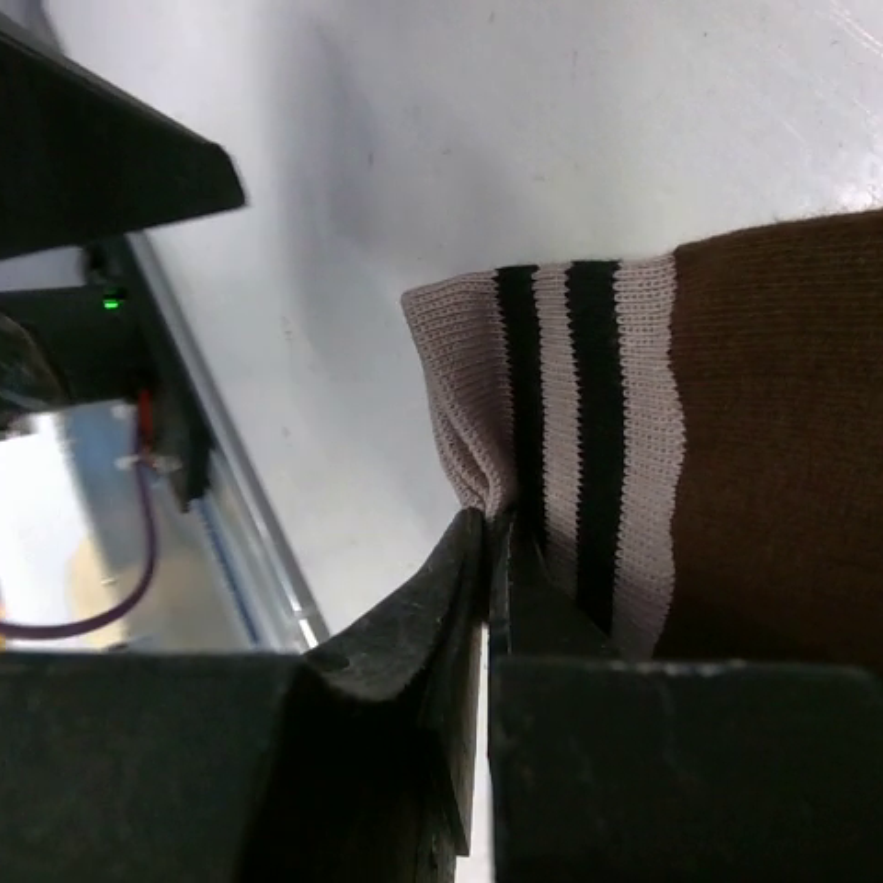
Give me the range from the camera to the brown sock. It's roughly 3.7 inches from the lens.
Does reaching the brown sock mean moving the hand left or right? It's right for the brown sock.
